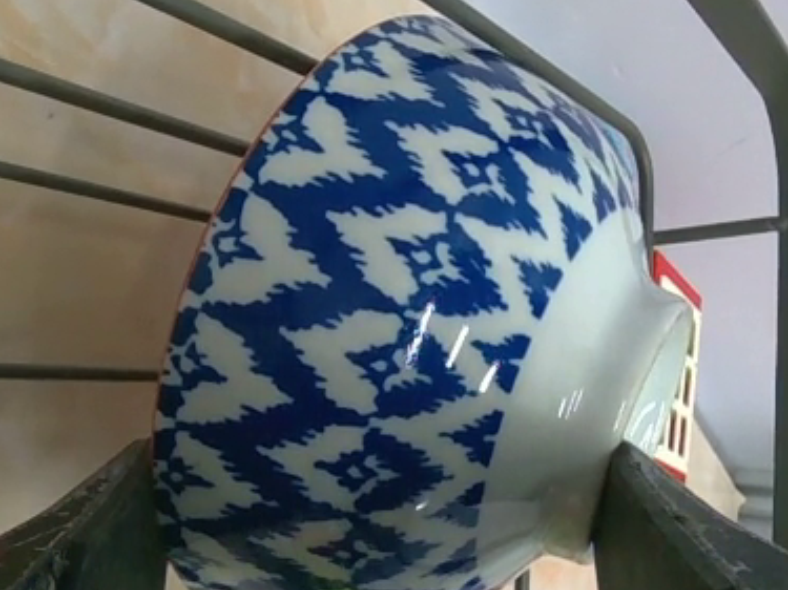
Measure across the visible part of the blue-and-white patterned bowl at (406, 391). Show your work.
True size ≈ 6.7 cm
Edge pixels: (204, 233), (600, 483)
Size in pixels = √((600 − 204)² + (483 − 233)²) = 468 px
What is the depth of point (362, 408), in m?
0.114
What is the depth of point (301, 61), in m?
0.225
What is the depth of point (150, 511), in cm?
12.1
